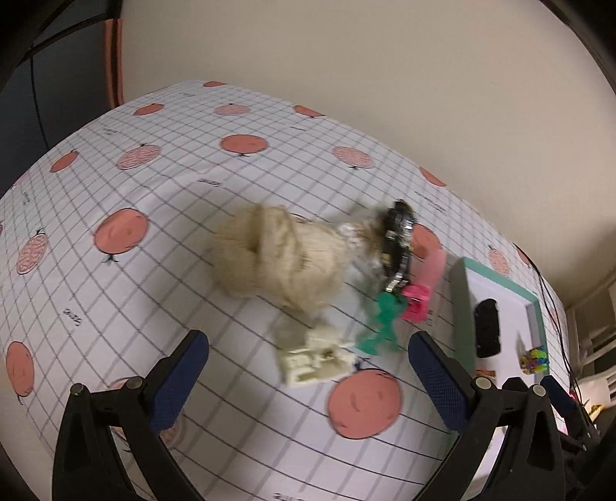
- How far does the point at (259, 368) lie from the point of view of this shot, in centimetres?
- ~16.5 centimetres.
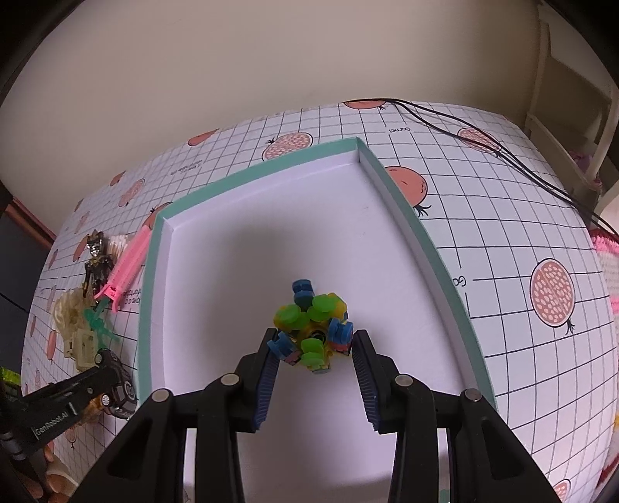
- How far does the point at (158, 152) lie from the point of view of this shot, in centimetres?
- ~40.8 centimetres.
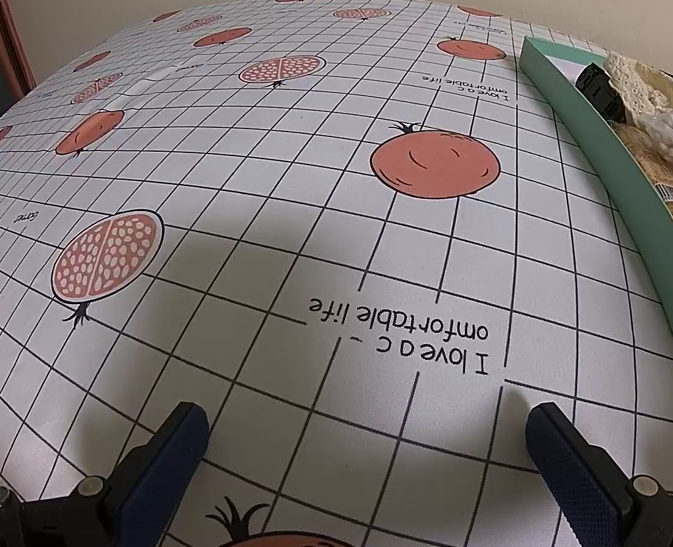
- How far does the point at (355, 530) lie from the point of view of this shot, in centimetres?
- ~9.0 centimetres.
